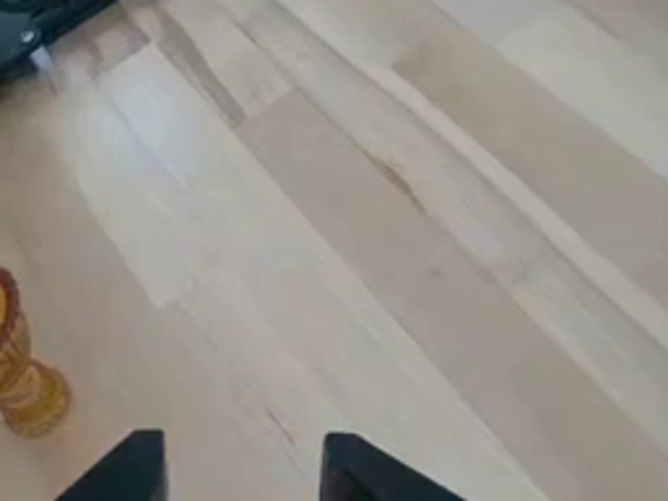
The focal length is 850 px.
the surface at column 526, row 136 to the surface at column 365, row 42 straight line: 11.9 cm
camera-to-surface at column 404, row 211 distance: 45.2 cm
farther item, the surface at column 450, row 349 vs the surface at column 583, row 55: The surface at column 583, row 55
